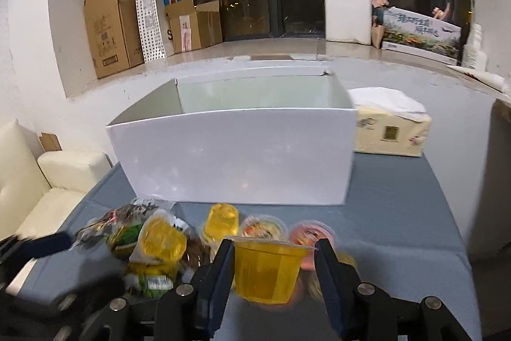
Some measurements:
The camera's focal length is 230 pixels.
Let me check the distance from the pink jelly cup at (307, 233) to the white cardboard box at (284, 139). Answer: 8.9 centimetres
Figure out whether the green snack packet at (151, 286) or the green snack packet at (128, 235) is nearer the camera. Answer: the green snack packet at (151, 286)
